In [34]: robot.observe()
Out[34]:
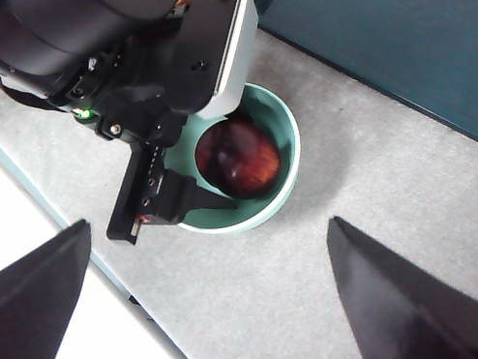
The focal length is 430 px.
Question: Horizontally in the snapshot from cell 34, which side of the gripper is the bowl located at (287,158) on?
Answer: right

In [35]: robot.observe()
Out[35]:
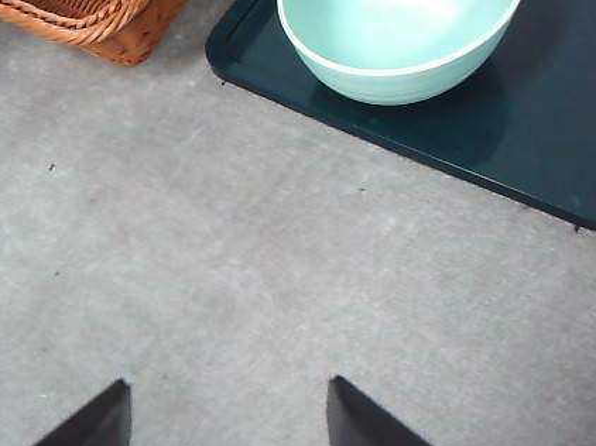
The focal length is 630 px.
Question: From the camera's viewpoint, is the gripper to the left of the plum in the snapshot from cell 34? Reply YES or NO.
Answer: YES

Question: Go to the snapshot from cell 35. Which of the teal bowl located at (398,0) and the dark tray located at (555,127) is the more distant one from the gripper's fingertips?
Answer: teal bowl

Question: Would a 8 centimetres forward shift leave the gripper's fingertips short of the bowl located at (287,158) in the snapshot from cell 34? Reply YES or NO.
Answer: YES

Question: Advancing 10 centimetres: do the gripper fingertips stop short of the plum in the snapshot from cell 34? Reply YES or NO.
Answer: YES

